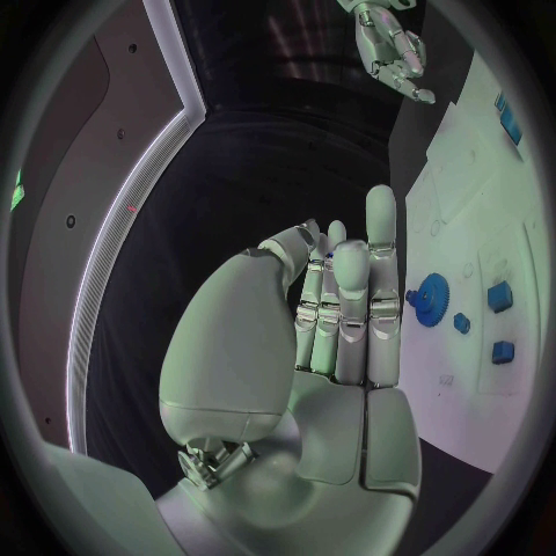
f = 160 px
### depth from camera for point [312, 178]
About 746 millimetres.

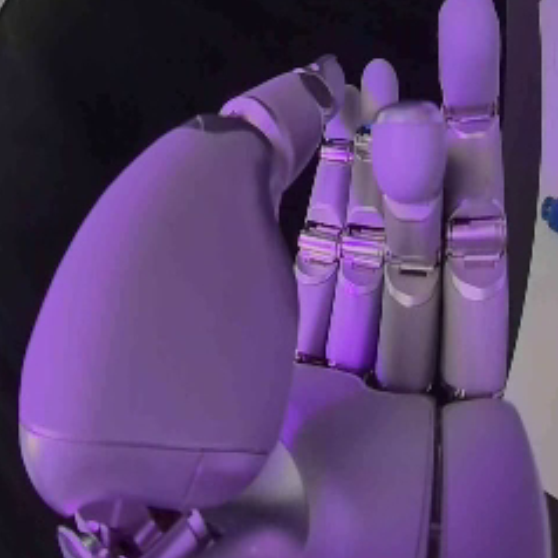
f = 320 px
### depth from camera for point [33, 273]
About 658 millimetres.

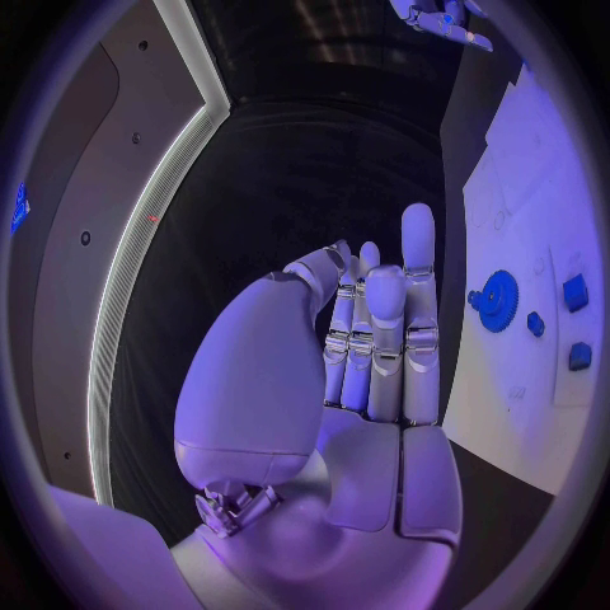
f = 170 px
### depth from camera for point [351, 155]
About 706 millimetres.

